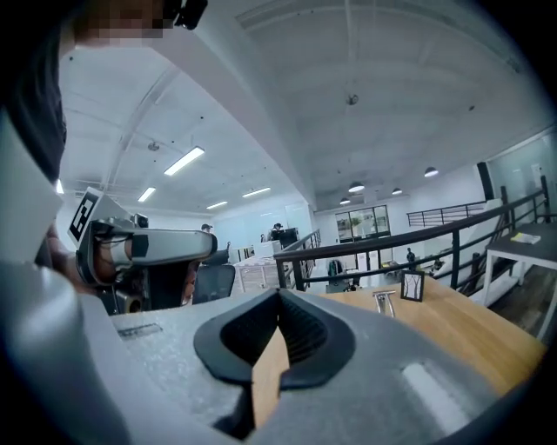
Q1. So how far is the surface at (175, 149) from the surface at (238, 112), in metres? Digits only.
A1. 3.0

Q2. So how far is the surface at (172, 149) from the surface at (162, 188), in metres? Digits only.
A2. 2.5

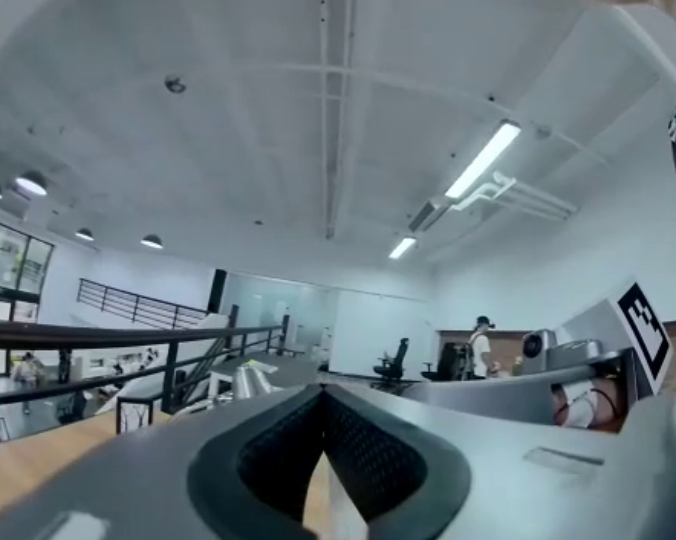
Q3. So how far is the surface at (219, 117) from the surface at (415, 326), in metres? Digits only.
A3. 5.6

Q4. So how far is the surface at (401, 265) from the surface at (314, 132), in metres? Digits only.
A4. 3.9

